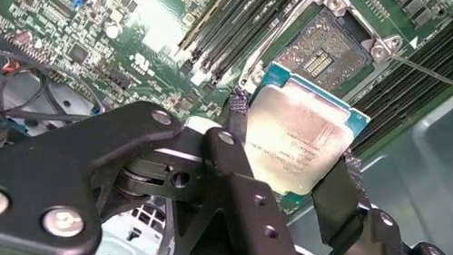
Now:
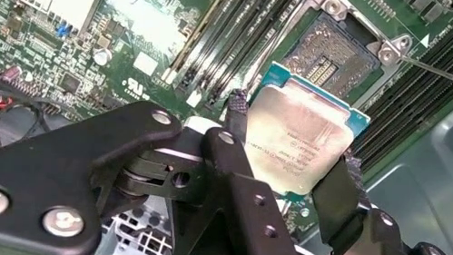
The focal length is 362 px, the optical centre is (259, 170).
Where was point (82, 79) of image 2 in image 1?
[90, 50]
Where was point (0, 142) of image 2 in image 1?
[3, 108]
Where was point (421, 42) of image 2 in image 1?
[410, 43]
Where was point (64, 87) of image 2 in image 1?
[72, 57]
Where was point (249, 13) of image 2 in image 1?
[256, 2]
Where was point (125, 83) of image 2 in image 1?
[132, 57]
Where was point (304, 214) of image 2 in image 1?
hidden
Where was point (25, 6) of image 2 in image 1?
out of view
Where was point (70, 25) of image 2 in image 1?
out of view
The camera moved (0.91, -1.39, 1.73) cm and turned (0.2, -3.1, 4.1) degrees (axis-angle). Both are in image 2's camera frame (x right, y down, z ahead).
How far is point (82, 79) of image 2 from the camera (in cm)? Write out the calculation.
Match in image 1: (90, 50)
Lens distortion: small
With the camera's turn undone = (90, 50) rotated by (-0.2, 3.1, -4.1) degrees = (106, 66)
Parallax in x = 106 - 82 = 24 px
Pixels from centre = 106 - 259 = -153 px
Depth = (focal length * move right - pixels from centre * move ahead) / parallax = (362 * 0.91 - (-153) * 1.73) / 24 = (329.42 - (-264.69)) / 24 = 594.11 / 24 = 24.8 cm
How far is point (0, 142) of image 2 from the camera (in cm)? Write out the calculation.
Match in image 1: (3, 108)
Lens distortion: too large to triangulate
Estimated depth ~ 26.1 cm
